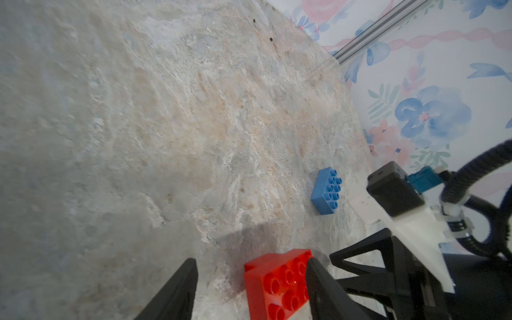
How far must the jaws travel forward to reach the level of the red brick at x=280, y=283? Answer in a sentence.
Along the tool axis, the red brick at x=280, y=283 sits beyond the tool tip by 15 mm.
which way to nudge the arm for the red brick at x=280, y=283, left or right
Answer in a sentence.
For alignment with the red brick at x=280, y=283, the direction of travel is right.
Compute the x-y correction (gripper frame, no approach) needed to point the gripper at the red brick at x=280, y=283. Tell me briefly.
Go 20 mm to the right and 41 mm down.
